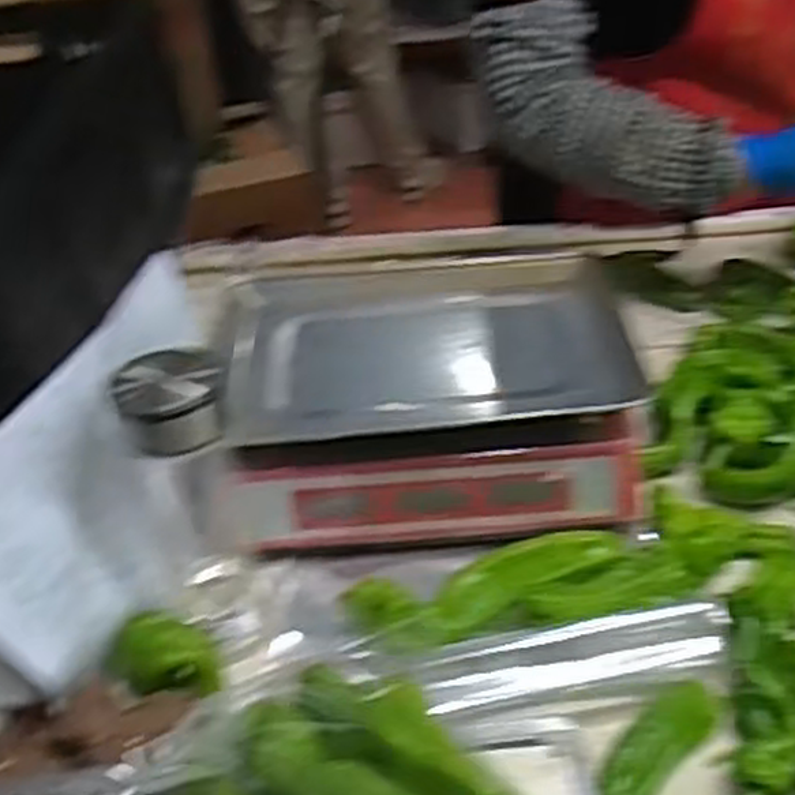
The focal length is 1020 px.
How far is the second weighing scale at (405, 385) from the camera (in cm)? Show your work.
Edges: (225, 419), (648, 388)
True size ≈ 36.1 cm
Size in pixels = √((648 − 225)² + (419 − 388)²) = 424 px
Depth = focal length × true size / size in pixels = 1020 × 36.1 / 424 = 86.8 cm
